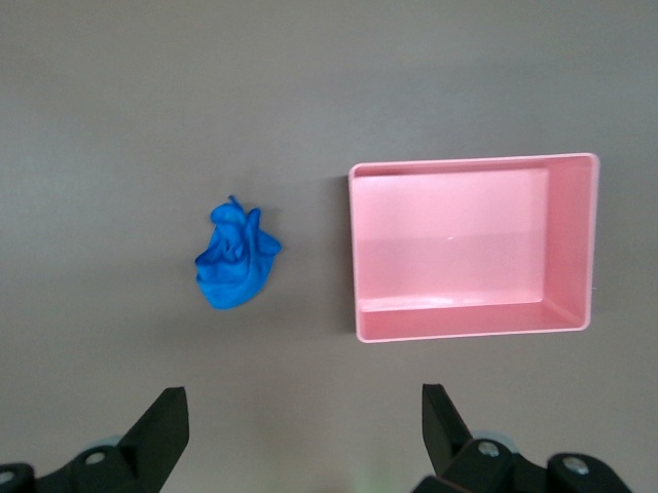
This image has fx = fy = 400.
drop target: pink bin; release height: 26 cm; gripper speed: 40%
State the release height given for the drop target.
26 cm
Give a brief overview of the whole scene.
A crumpled blue cloth lies to the left of an empty pink rectangular bin on a plain grey surface. Two black gripper fingers reach in from the bottom edge of the view.
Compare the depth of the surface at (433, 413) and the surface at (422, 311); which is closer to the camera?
the surface at (433, 413)
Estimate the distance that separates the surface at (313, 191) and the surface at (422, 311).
25.5 cm
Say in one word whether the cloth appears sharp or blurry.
Sharp
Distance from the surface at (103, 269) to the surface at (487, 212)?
61.0 cm
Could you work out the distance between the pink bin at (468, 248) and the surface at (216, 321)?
41.9 cm
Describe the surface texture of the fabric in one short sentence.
The fabric is crumpled, with soft folds and creases.
